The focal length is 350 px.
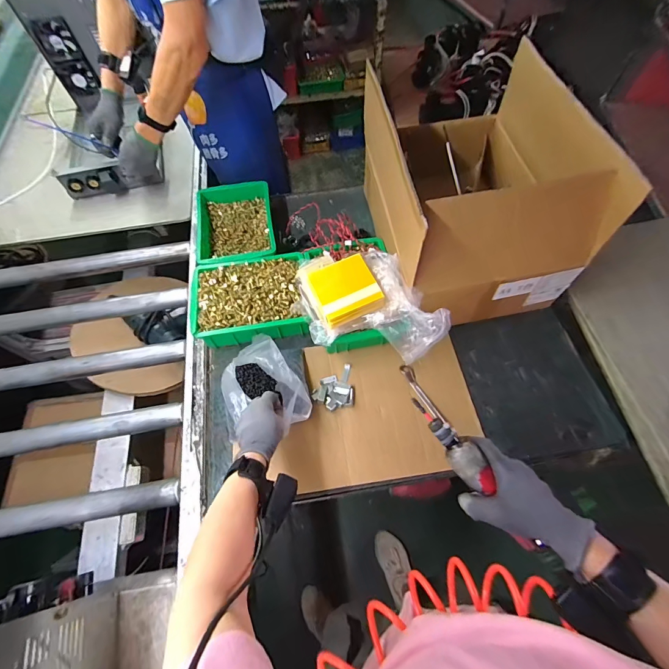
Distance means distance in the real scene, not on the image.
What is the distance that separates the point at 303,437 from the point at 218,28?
83.6 centimetres

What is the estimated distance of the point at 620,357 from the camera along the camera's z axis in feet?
2.32

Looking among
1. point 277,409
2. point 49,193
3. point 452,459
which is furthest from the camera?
point 49,193

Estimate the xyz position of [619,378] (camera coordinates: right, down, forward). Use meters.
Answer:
(0.571, 0.087, 0.697)

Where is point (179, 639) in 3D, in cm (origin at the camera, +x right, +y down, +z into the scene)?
(-12.9, 25.4, 28.9)

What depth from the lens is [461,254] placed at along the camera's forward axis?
57.6cm

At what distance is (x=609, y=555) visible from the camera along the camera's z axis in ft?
1.17

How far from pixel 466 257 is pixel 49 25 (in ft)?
4.48

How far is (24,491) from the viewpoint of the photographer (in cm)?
108.6

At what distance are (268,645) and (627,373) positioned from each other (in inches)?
50.68

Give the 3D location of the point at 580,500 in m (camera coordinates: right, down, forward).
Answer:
(0.945, 0.638, 1.338)

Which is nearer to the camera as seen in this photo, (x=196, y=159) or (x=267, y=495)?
(x=267, y=495)

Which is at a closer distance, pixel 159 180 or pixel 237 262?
pixel 237 262

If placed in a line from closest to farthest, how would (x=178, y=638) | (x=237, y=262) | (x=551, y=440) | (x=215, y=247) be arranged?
(x=178, y=638)
(x=551, y=440)
(x=237, y=262)
(x=215, y=247)

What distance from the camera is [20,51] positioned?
1.33 meters

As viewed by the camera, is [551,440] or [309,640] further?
[309,640]

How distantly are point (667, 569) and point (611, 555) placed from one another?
1.72m

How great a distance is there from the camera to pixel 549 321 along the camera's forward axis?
2.482 feet

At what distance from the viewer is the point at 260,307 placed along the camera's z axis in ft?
2.29

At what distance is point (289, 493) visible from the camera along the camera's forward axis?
1.591 feet

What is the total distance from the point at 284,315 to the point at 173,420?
0.32m

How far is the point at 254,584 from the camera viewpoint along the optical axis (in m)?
1.21

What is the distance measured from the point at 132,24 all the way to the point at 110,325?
30.68 inches
